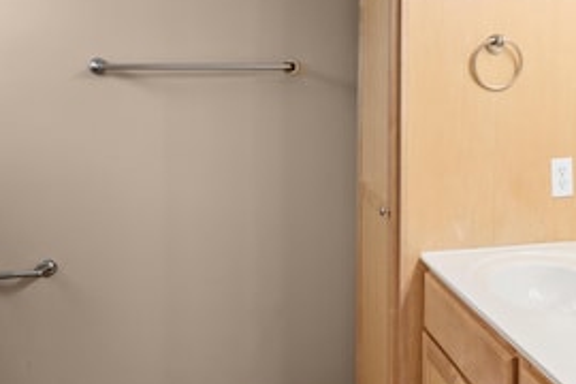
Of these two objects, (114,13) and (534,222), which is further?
(114,13)

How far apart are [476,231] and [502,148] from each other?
0.26 metres

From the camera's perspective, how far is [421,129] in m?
2.07

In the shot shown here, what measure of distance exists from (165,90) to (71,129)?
1.06 ft

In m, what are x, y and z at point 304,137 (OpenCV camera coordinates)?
(0.07, -0.20, 2.72)

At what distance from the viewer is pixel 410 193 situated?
2.09 meters

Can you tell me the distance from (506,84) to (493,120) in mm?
113

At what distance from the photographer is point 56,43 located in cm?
263

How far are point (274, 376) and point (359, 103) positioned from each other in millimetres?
1042

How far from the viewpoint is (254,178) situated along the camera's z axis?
8.96 ft

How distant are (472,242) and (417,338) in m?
0.32

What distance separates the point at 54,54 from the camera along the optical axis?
2.63 m

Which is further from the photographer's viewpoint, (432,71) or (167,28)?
(167,28)

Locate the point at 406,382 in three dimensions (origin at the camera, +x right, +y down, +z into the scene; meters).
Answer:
(0.35, 0.55, 2.16)

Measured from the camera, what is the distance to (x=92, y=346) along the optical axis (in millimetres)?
2760

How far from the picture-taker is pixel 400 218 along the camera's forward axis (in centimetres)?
211

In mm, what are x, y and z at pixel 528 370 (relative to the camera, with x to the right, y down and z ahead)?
(454, 340, 1370)

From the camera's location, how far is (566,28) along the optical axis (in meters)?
2.07

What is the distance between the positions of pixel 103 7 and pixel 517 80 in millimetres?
1404

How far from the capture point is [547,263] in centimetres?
195

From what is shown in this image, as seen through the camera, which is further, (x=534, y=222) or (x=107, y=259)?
(x=107, y=259)
